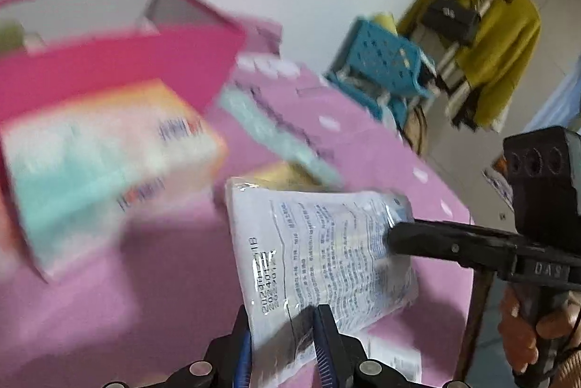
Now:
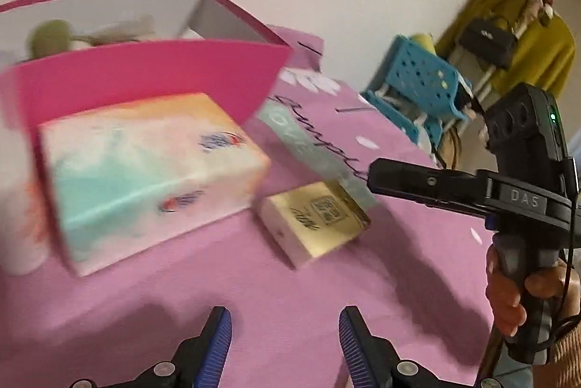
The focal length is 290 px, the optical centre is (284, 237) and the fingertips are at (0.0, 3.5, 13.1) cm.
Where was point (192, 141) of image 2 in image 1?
[149, 132]
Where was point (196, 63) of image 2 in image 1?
[152, 56]
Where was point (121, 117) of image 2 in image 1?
[78, 113]
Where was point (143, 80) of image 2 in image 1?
[99, 76]
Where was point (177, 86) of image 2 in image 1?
[133, 79]
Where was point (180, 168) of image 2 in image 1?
[139, 160]
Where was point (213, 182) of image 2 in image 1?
[172, 171]
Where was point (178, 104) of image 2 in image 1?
[135, 96]
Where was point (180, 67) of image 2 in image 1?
[135, 60]
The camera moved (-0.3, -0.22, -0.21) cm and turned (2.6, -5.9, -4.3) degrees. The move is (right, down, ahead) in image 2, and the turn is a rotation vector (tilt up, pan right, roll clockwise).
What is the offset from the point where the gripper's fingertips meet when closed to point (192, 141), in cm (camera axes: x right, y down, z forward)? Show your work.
In image 1: (149, 132)
Lens distortion: too large to triangulate
Depth: about 15.1 cm
Right of the camera: about -5.2 cm
Down from the camera: about -5.4 cm
From the fingertips = (right, down, depth) - fingertips = (-5.2, -5.4, 15.1) - (0.0, 3.5, 13.1) = (-5.2, -8.9, 2.0) cm
Between the fingers? no
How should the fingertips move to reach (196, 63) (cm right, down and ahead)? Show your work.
In image 1: (152, 56)
Lens distortion: too large to triangulate
Depth: about 16.9 cm
Right of the camera: about -6.2 cm
Down from the camera: about -12.1 cm
From the fingertips = (right, down, depth) - fingertips = (-6.2, -12.1, 16.9) - (0.0, 3.5, 13.1) = (-6.2, -15.6, 3.8) cm
Between the fingers? no
